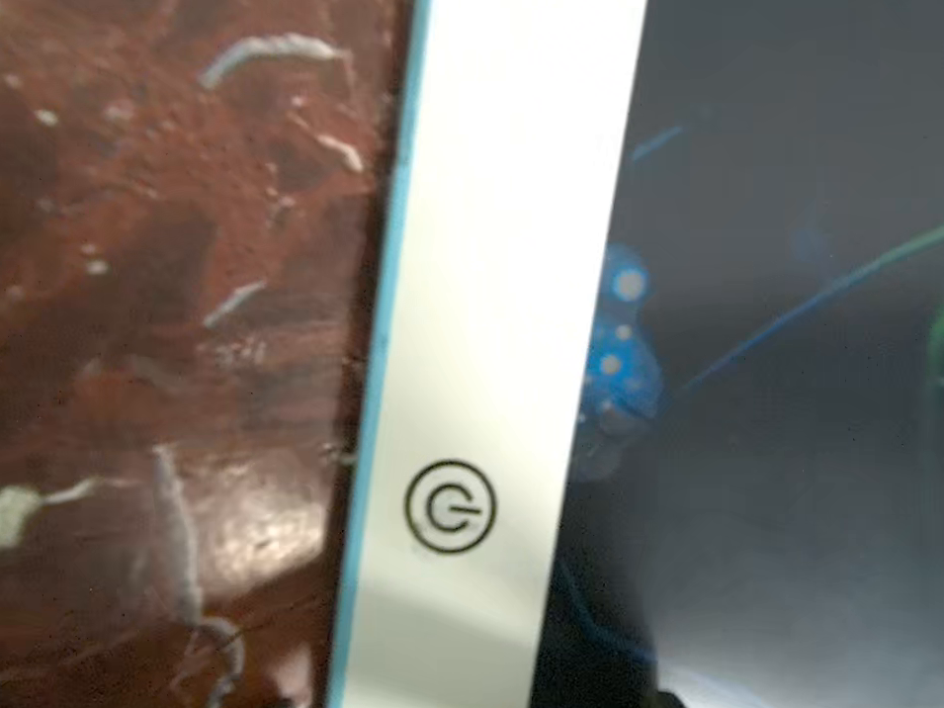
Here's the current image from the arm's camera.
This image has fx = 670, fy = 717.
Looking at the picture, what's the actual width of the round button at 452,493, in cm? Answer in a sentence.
The width across the round button at 452,493 works out to 1.3 cm.

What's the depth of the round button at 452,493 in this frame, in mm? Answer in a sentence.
The distance between the lens and the round button at 452,493 is 98 mm.

